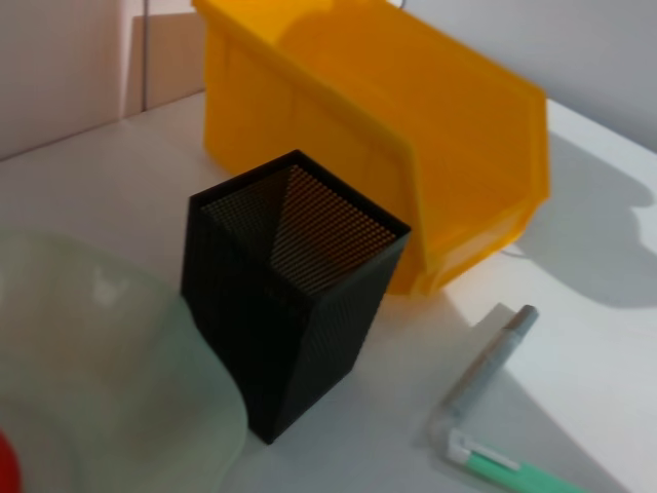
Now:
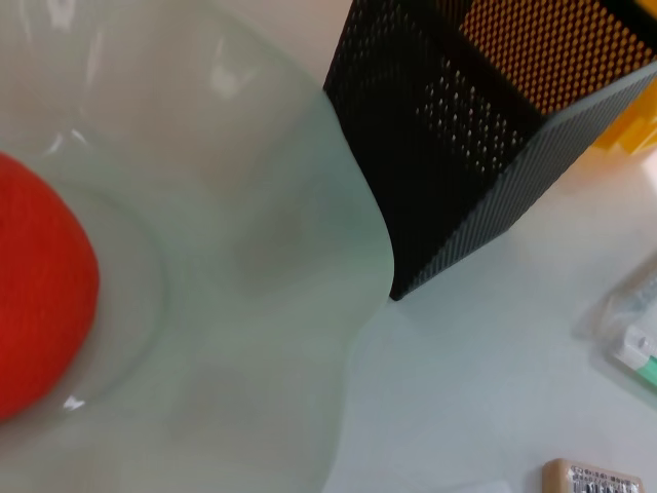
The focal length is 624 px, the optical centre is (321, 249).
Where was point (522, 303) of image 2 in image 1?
[369, 427]
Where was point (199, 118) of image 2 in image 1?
[86, 328]
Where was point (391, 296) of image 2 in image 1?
[265, 441]
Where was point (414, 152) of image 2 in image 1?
[250, 328]
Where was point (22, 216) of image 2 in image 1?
out of view
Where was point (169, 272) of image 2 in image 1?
[71, 459]
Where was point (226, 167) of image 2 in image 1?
[112, 363]
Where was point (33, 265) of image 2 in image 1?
out of view
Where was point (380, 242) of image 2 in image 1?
[235, 400]
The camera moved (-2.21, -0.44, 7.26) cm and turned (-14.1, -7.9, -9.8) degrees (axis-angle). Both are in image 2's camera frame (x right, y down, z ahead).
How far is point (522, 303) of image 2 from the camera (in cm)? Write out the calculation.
Same point in image 1: (369, 427)
Lens distortion: small
Without the rotation = (369, 427) rotated by (14.1, 7.9, 9.8) degrees = (436, 284)
Parallax in x = 436 - 522 = -86 px
Pixels from centre = 436 - 321 = 115 px
Depth = (focal length * move right - pixels from centre * move ahead) / parallax = (624 * (-2.21) - 115 * 7.26) / (-86) = (-1379.04 - 834.9) / (-86) = -2213.94 / (-86) = 25.7 cm
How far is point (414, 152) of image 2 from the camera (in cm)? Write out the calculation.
Same point in image 1: (250, 328)
Lens distortion: small
Without the rotation = (250, 328) rotated by (14.1, 7.9, 9.8) degrees = (337, 168)
Parallax in x = 337 - 414 = -77 px
Pixels from centre = 337 - 321 = 16 px
Depth = (focal length * move right - pixels from centre * move ahead) / parallax = (624 * (-2.21) - 16 * 7.26) / (-77) = (-1379.04 - 116.16) / (-77) = -1495.2 / (-77) = 19.4 cm
